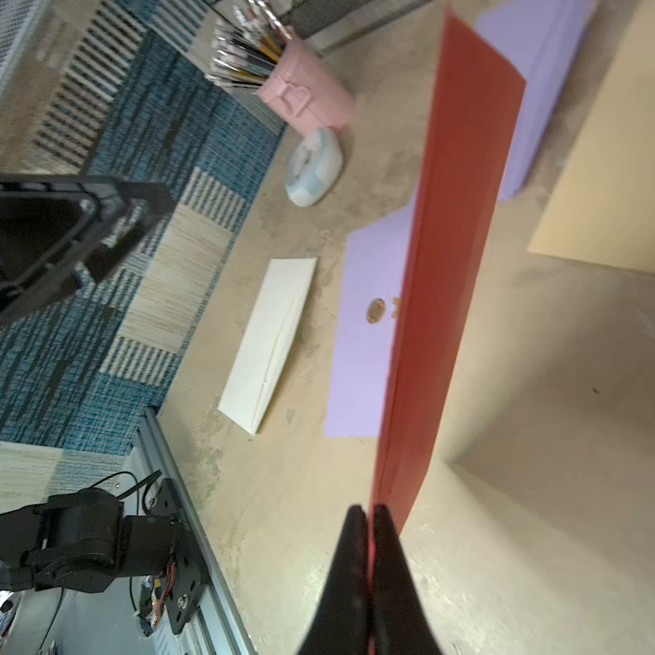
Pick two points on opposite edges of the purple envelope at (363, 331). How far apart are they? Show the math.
Real size ≈ 21.8 cm
Edges: (347, 436), (381, 219)
Size in the image = √((381 - 347)² + (436 - 219)²) = 220 px
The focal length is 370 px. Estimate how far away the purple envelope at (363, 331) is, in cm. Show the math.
Distance = focal length · real size / size in the image = 370 · 21.8 / 220 = 36.7 cm
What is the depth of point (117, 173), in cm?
61.5
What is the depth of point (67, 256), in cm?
18.3
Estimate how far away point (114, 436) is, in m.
0.709
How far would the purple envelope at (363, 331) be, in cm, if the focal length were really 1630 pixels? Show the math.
Distance = focal length · real size / size in the image = 1630 · 21.8 / 220 = 161.5 cm
